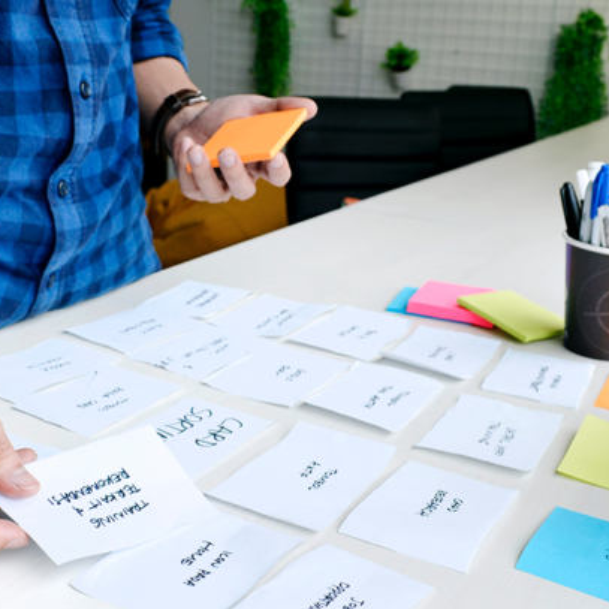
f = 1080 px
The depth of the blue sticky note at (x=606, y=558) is 53.2 centimetres.
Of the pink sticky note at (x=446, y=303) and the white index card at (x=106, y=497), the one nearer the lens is the white index card.
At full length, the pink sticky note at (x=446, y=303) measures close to 6.5 centimetres.
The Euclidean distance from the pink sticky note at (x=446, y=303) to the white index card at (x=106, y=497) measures 37.8 centimetres.
